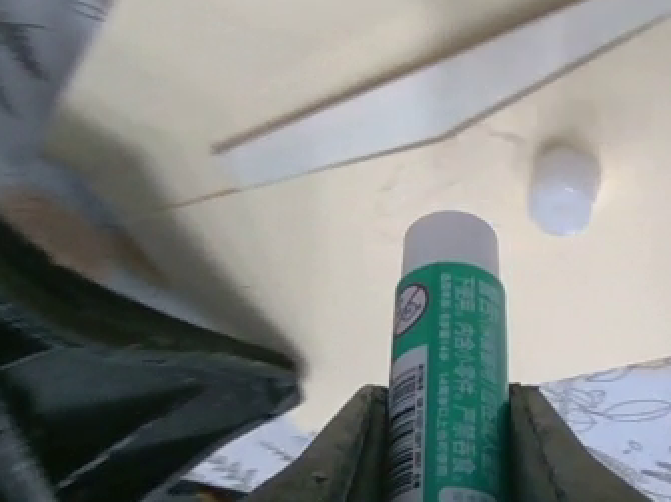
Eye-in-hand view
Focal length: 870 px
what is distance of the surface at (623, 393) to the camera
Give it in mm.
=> About 240 mm from the camera.
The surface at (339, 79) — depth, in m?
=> Depth: 0.21 m.
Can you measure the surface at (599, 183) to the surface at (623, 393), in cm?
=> Estimated: 7 cm.
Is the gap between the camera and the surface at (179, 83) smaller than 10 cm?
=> no
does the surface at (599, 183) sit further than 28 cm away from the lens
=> no
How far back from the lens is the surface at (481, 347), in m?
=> It's roughly 0.13 m from the lens.
